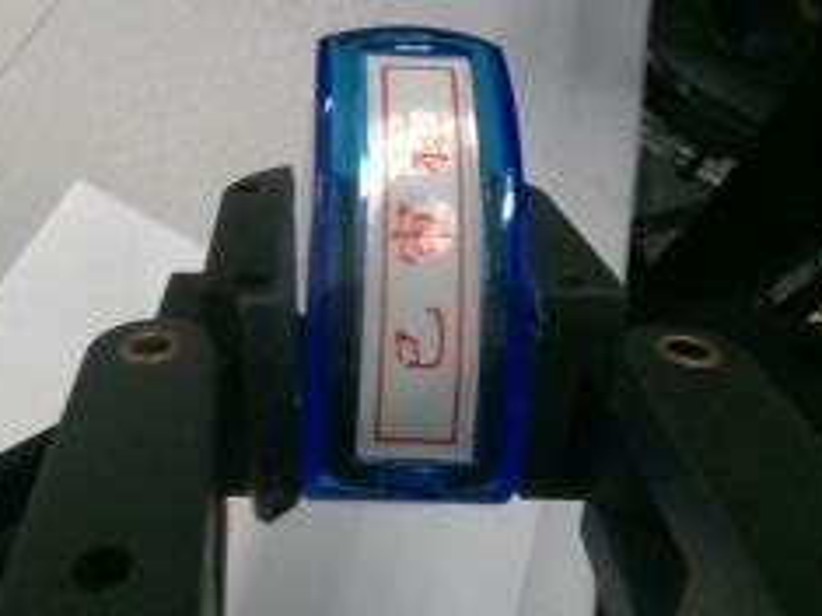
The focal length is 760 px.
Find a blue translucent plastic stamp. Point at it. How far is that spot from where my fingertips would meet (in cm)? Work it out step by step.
Where the fingertips would meet: pixel (358, 275), depth ≈ 10.8 cm
Blue translucent plastic stamp: pixel (421, 316), depth ≈ 8.1 cm
Forward = object depth - fingertip depth = 8.1 - 10.8 = -2.7 cm
Right of the fingertips ≈ 0.5 cm
Down from the fingertips ≈ 0.6 cm
Distance = √(forward² + right² + down²) = √((-2.7)² + 0.5² + 0.6²) = 2.8 cm
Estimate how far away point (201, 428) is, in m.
0.066
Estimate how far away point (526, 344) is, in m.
0.081
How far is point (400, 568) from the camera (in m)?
0.184
